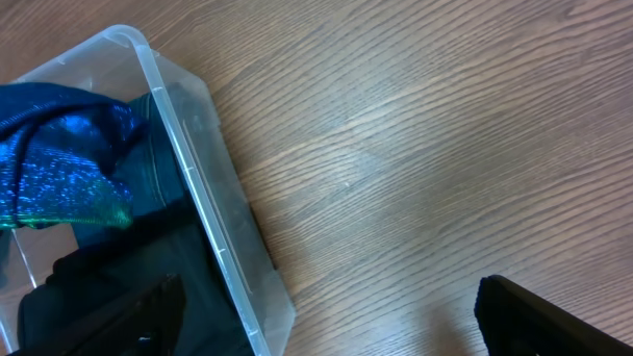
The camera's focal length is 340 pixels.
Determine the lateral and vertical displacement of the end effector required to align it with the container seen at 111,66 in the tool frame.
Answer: Left: 9.3 inches and up: 0.9 inches
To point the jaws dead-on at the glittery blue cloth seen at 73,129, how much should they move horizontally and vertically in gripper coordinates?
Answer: Left: 9.5 inches and down: 1.0 inches
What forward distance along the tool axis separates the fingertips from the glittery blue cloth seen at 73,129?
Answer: About 8.8 inches
